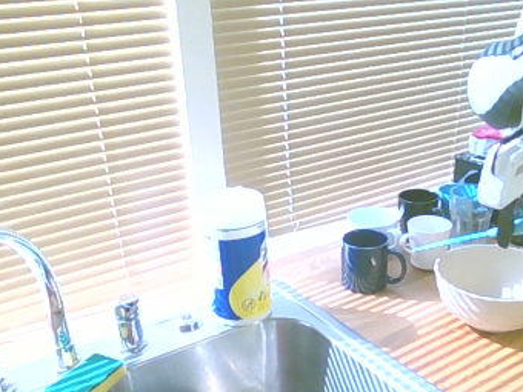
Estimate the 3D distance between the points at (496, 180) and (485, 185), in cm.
1.6
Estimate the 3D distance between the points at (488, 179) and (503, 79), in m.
0.175
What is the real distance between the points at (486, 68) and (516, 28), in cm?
13.7
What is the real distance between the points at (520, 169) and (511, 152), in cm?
4.8
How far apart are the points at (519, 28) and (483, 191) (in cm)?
20.5
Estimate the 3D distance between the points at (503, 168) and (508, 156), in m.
0.017
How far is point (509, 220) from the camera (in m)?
0.874
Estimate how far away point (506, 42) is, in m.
0.643
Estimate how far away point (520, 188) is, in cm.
83.0
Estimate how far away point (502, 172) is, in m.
0.776
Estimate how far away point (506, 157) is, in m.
0.772
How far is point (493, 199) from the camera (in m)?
0.793
